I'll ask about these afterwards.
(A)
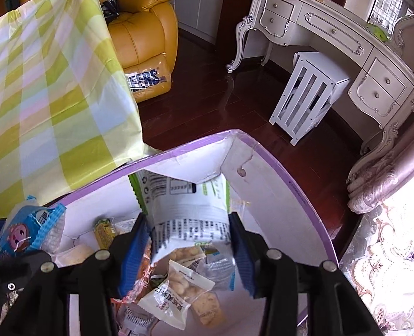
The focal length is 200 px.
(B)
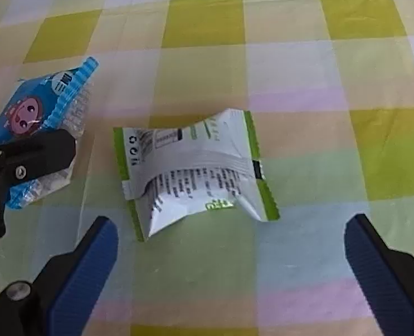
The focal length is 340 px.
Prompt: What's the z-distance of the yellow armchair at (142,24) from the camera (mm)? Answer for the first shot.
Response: 741 mm

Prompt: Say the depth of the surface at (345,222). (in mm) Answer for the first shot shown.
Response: 875 mm

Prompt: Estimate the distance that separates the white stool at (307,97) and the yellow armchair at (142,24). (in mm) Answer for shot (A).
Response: 904 mm

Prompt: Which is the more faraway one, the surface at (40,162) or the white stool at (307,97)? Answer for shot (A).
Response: the white stool at (307,97)

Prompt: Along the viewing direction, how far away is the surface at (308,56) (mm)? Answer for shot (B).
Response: 200 mm

